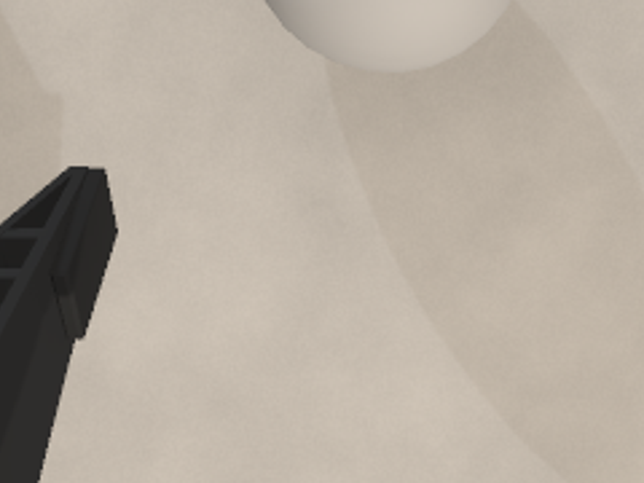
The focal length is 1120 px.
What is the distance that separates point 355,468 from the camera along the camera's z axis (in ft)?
0.881

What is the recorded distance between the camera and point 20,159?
246 mm

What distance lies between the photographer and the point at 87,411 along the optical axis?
0.258 m

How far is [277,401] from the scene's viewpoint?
263 mm

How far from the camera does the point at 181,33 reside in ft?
0.804
